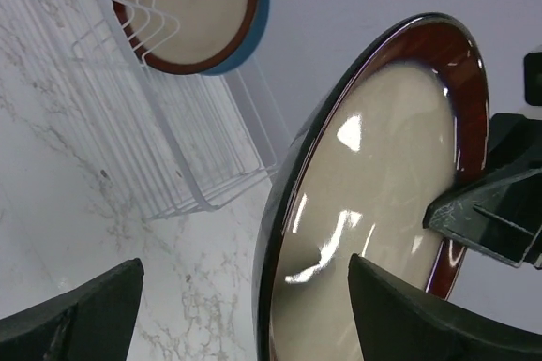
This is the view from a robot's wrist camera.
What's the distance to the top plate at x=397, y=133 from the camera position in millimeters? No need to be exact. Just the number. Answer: 173
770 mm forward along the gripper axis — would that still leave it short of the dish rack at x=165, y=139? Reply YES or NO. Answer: NO
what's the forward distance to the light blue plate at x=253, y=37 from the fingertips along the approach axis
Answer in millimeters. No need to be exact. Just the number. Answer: 429
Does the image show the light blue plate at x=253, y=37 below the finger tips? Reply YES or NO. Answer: NO
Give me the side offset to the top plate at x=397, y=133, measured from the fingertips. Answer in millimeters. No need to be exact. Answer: right by 73
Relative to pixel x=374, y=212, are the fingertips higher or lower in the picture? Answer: lower
